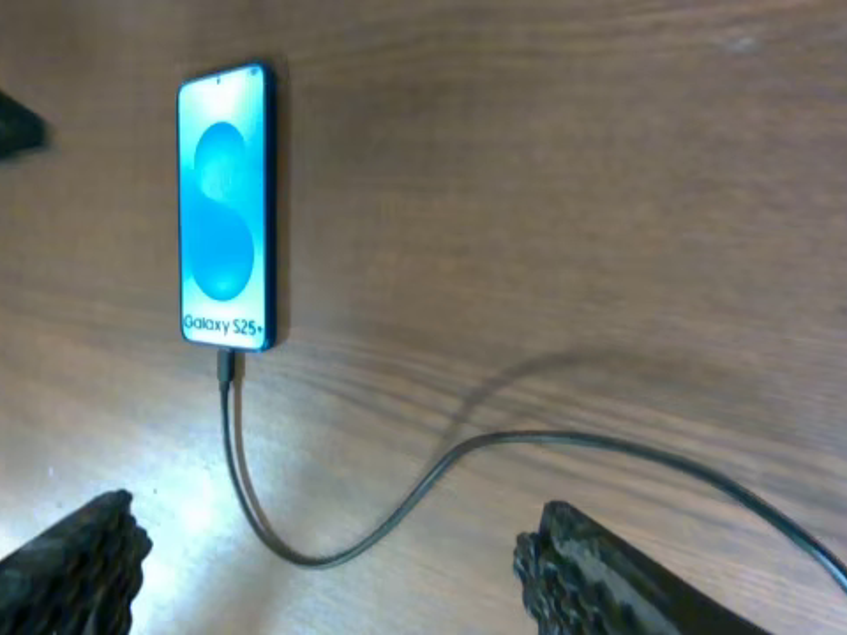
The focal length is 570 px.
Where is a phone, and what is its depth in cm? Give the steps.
Location: (224, 113)
Edge pixels: (224, 71), (229, 346)
Span in pixels = √((229 - 224)² + (346 - 71)²) = 275 px
Physical span ≈ 15.9 cm
Depth = focal length × physical span / span in pixels = 570 × 15.9 / 275 = 33.0 cm
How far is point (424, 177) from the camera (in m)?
0.27
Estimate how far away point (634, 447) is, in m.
0.23
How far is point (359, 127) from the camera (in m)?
0.29
